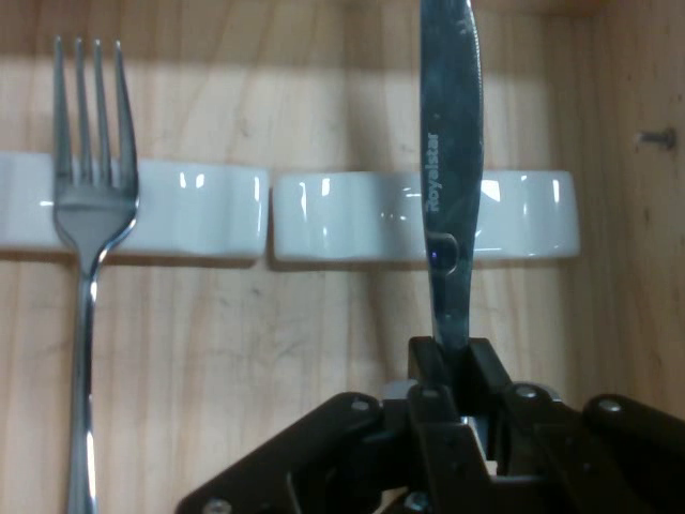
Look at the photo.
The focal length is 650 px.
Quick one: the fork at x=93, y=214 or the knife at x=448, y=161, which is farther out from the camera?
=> the fork
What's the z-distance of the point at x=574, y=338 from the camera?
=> 9.8 in
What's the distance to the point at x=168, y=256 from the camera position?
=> 9.3 in
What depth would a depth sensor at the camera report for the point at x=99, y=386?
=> 8.9 in
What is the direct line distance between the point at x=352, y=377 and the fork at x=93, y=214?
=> 4.2 in
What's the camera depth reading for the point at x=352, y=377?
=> 9.3 in
